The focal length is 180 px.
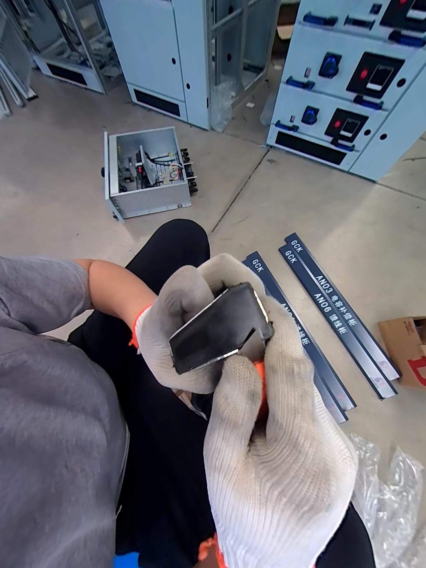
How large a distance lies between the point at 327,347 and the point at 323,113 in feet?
4.360

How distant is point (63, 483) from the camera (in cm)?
19.5

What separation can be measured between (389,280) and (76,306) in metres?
1.365

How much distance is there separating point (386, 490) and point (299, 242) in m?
1.068

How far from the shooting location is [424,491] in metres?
0.706

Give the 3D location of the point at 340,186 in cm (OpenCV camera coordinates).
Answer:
(86.8, -66.4, 124.5)

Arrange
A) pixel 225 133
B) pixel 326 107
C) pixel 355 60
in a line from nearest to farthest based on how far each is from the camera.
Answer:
pixel 355 60
pixel 326 107
pixel 225 133

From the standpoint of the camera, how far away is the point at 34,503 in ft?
0.565

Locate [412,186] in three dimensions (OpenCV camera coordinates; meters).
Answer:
(1.353, -0.657, 1.240)

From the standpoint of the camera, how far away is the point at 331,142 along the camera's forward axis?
46.44 inches

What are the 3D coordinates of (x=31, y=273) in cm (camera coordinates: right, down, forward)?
(-25.2, -1.5, 25.4)

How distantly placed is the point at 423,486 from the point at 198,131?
89.43 inches

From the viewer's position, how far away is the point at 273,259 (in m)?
1.020

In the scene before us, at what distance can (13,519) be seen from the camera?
0.157 metres

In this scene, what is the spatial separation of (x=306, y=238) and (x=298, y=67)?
0.910m

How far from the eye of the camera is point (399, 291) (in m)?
0.958

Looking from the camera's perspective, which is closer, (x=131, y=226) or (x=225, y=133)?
(x=131, y=226)

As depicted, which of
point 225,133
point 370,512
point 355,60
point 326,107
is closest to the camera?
point 370,512

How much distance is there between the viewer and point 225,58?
143.7cm

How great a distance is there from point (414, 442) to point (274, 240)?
1051mm

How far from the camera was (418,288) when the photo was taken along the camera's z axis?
3.138 feet

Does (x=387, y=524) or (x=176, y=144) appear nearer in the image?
(x=387, y=524)

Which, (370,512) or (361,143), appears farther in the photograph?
(361,143)
